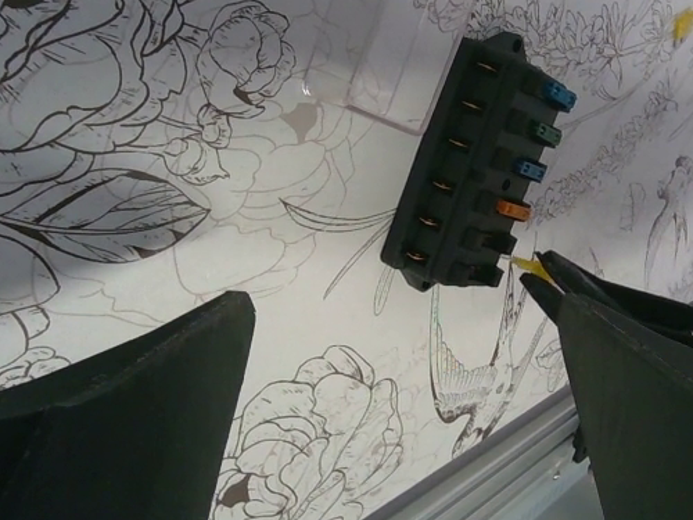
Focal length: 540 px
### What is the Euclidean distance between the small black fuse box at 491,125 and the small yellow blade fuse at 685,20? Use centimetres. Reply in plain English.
In the real scene, the small black fuse box at 491,125 and the small yellow blade fuse at 685,20 are separated by 20.5 cm, point to point.

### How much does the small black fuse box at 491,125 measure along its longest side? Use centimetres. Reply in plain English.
Measured end to end, the small black fuse box at 491,125 is approximately 9.4 cm.

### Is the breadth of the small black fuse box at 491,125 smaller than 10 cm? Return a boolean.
True

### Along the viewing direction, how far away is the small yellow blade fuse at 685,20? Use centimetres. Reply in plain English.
The distance from the camera to the small yellow blade fuse at 685,20 is 32.9 cm.

